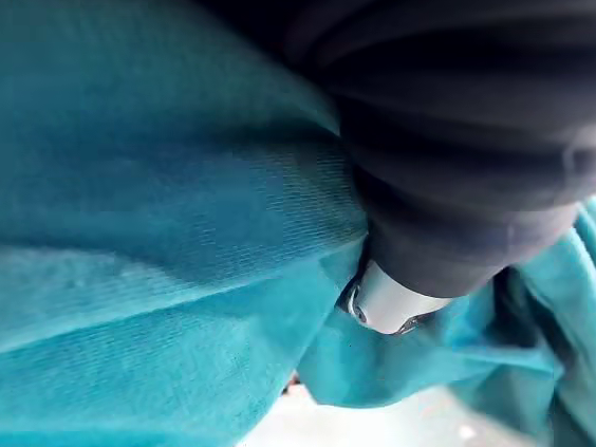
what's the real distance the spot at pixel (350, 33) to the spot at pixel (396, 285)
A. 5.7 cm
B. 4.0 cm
A
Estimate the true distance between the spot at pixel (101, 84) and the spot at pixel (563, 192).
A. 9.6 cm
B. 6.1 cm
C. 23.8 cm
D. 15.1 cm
A
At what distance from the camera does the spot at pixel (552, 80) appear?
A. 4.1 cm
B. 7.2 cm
A
